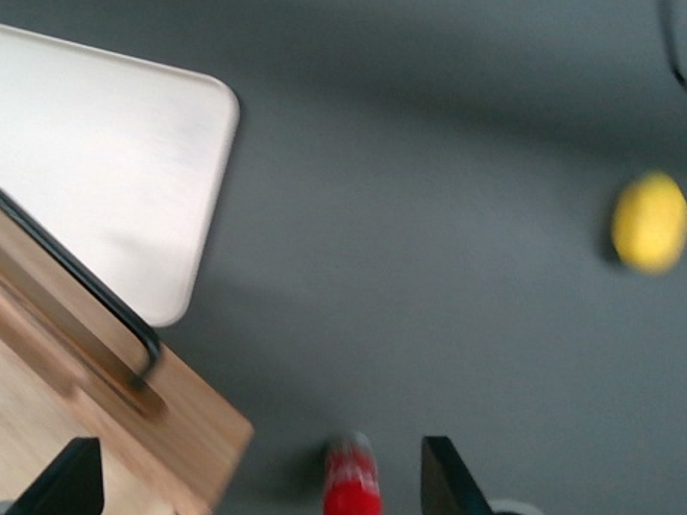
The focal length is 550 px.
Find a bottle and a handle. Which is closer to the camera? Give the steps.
Bottle: pixel (349, 504), depth ≈ 45.1 cm
Handle: pixel (78, 270), depth ≈ 26.2 cm
Compare the depths: 26.2 < 45.1
Answer: handle
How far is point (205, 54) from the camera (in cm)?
56.8
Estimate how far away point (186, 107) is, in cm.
57.1
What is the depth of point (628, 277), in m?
0.551
